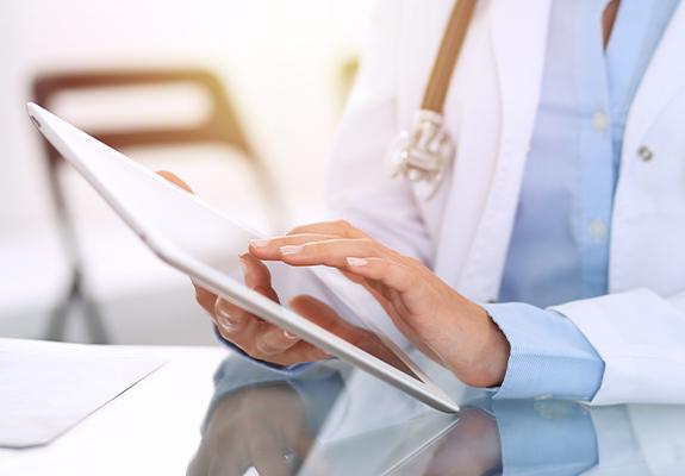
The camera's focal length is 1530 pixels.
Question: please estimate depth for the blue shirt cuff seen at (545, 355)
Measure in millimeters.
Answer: Estimated at 907 millimeters.

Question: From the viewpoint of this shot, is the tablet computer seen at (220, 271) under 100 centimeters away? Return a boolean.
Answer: True

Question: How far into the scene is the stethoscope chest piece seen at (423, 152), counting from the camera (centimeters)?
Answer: 111.6 centimeters, roughly.

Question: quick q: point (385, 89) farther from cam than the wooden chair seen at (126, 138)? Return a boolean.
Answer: False

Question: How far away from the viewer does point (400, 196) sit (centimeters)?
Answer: About 121.0 centimeters.

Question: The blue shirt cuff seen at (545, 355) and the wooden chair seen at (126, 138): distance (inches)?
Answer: Straight line: 56.7 inches.

